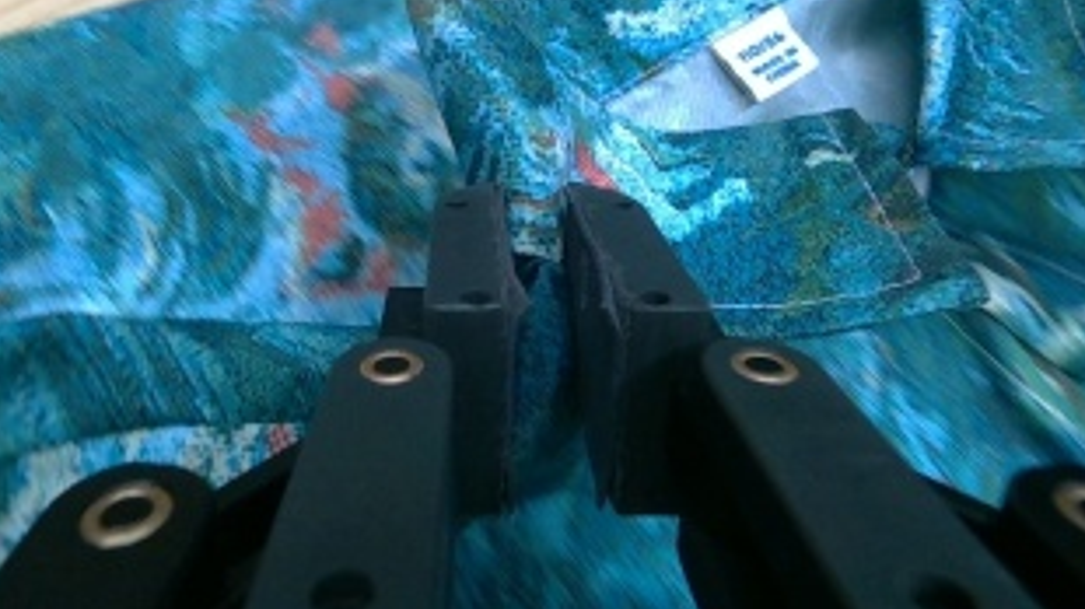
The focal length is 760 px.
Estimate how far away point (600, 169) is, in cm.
11.4
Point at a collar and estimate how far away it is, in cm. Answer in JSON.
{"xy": [694, 85], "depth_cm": 13.3}
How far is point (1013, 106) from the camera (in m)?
0.125
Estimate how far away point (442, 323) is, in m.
0.077
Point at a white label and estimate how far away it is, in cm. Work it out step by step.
Pixel: (768, 57)
Opposite edges: (745, 25), (786, 87)
Apparent size = √((786 - 745)² + (87 - 25)²) = 74 px
Physical size ≈ 1.3 cm
Distance = focal length · physical size / apparent size = 760 · 1.3 / 74 = 13.4 cm
